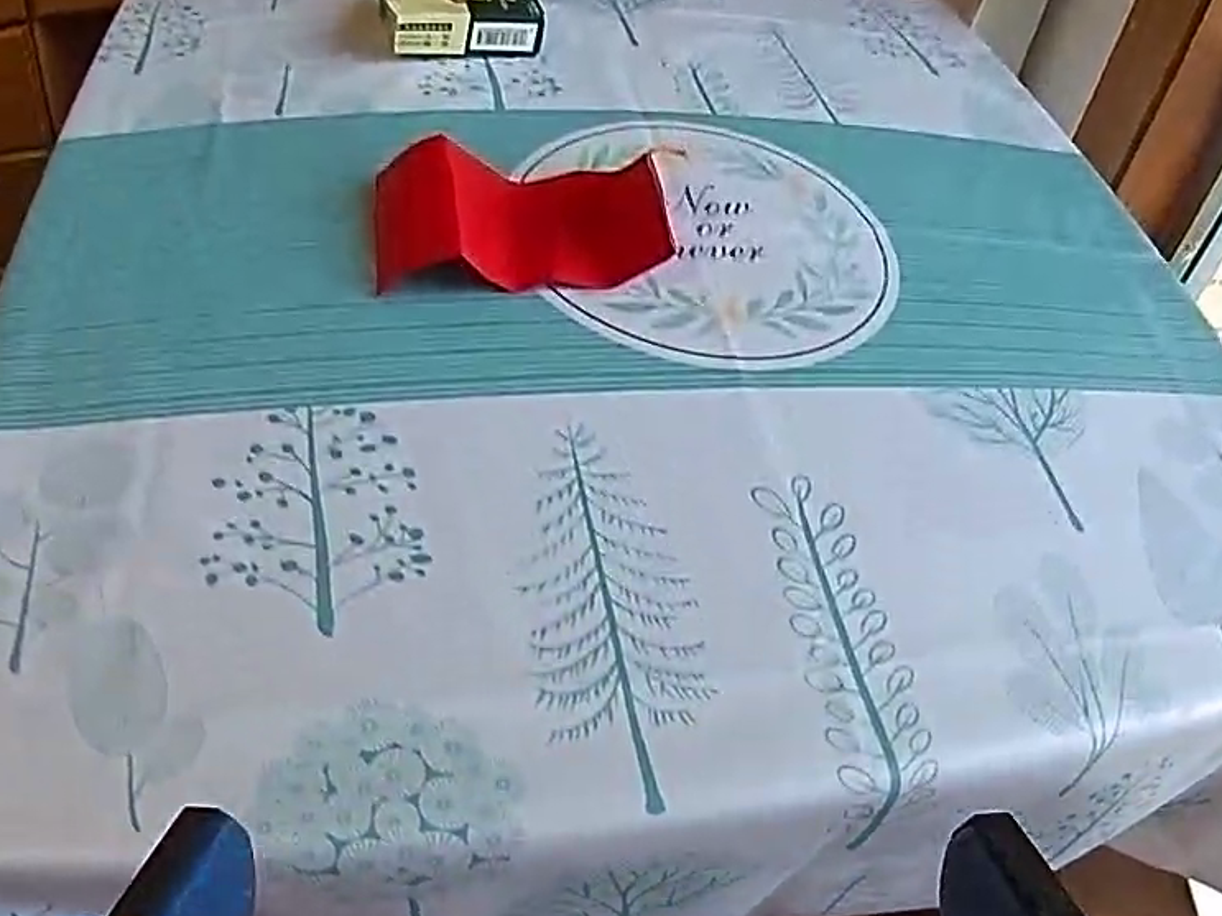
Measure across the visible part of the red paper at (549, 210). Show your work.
Real span ≈ 14.4 cm
Endpoints: (374, 213), (665, 209)
Span in the image = √((665 − 374)² + (213 − 209)²) = 291 px
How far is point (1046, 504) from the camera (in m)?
0.431
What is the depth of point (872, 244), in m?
0.525
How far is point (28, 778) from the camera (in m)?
0.308
